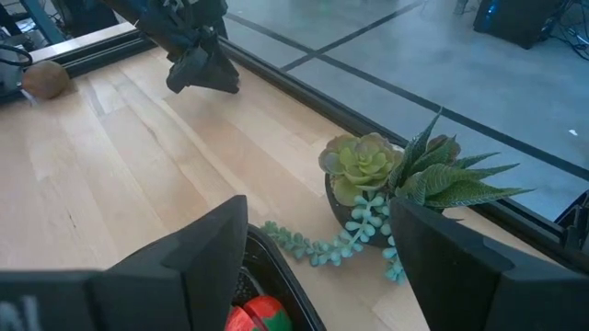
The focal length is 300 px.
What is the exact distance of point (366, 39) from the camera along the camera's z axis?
2.333 metres

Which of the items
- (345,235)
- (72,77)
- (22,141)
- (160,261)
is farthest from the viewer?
(72,77)

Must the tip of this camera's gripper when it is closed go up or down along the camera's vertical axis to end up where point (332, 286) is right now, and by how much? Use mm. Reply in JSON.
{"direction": "down", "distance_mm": 85}

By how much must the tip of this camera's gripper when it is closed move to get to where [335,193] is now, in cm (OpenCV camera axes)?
(2.4, 0.5, 13.7)

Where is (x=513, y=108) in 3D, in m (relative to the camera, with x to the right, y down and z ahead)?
(1.225, -0.315, 1.660)

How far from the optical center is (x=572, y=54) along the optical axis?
1.958m

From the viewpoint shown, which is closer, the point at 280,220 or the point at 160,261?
the point at 160,261

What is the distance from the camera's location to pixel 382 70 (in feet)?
6.633

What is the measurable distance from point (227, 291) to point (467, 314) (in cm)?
6.0

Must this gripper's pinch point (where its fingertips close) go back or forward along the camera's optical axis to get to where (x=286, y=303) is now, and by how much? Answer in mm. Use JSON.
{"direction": "forward", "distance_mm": 107}

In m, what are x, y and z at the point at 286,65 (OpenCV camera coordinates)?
(-0.051, -0.710, 2.156)

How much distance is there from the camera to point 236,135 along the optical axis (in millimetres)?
396

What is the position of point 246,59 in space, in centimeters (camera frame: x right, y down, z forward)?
(-8.1, -17.9, 50.9)

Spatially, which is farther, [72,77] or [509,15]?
[509,15]

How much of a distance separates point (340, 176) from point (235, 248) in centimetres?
16.9

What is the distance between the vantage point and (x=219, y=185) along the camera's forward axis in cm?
34.0

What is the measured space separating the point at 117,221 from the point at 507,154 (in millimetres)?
1647

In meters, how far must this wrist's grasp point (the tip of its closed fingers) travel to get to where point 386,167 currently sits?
0.146

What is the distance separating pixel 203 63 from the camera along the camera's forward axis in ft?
1.215

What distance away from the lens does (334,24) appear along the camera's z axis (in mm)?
2558

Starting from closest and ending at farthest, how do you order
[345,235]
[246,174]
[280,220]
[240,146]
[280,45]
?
[345,235] → [280,220] → [246,174] → [240,146] → [280,45]

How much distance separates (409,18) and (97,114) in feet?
8.866

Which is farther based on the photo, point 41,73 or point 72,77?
point 72,77

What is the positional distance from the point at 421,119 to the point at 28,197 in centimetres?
168.1

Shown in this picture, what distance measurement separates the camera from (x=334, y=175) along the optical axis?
0.251m

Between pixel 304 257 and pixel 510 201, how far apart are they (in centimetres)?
20.0

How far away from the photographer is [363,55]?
85.58 inches
